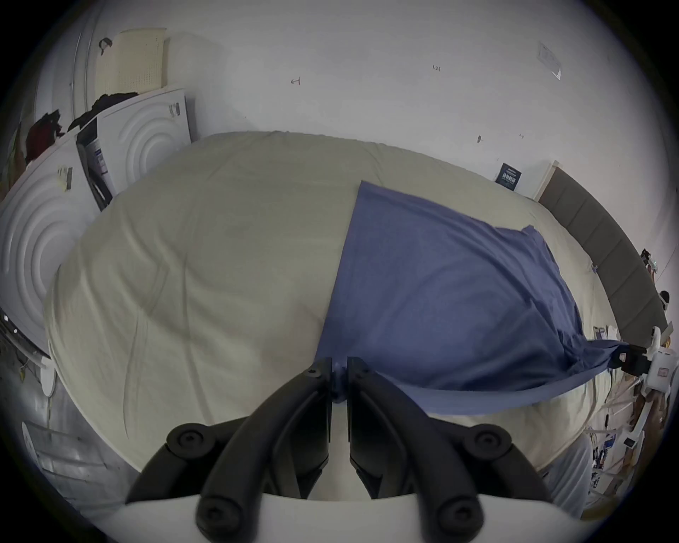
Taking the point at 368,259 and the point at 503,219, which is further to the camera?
the point at 503,219

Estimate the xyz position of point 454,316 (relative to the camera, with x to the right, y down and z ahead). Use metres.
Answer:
(0.157, 0.061, 0.242)

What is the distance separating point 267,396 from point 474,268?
0.359 m

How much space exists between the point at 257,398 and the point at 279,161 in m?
0.559

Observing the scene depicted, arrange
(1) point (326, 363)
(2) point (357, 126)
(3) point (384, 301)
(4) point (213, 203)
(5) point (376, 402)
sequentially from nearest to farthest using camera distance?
(5) point (376, 402)
(1) point (326, 363)
(3) point (384, 301)
(4) point (213, 203)
(2) point (357, 126)

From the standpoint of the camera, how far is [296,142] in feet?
2.130

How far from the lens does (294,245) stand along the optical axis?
29.3 cm

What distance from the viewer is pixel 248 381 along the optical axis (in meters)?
0.172

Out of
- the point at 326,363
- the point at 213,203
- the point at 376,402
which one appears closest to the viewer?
the point at 376,402

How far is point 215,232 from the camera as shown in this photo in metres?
0.291

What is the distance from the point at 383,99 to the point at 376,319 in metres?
1.018

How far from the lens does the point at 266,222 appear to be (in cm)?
32.0

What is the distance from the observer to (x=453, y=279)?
0.280 metres

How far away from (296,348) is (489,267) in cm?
35.7

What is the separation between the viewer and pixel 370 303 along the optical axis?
24.1 centimetres

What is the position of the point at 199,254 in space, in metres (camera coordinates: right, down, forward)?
(-0.215, -0.028, 0.260)

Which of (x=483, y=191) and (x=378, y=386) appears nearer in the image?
(x=378, y=386)

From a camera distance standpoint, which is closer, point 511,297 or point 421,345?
point 421,345

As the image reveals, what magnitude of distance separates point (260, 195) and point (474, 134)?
1124 millimetres

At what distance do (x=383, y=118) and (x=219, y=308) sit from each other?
3.432 feet

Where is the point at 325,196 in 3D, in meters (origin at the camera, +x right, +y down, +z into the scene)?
(-0.028, -0.154, 0.390)

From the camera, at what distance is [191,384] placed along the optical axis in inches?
6.05

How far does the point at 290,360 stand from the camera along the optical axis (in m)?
0.193
